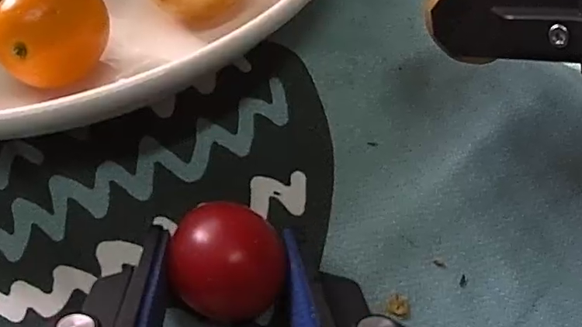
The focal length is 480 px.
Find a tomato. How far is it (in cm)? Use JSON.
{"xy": [226, 261], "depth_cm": 10.4}
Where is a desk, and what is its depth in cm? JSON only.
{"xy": [494, 214], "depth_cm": 13.0}
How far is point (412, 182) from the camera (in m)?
0.14
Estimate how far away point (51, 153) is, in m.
0.15
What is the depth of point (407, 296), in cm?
11.9
